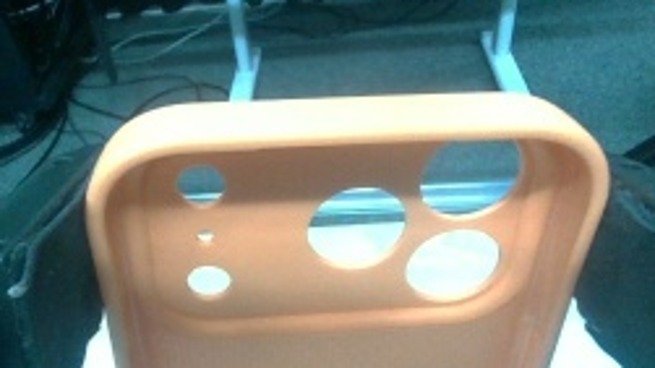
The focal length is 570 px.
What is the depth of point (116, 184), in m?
0.08
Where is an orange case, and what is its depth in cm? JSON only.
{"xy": [319, 364], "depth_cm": 9.5}
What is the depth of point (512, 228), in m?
0.09
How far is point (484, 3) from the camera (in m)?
1.93
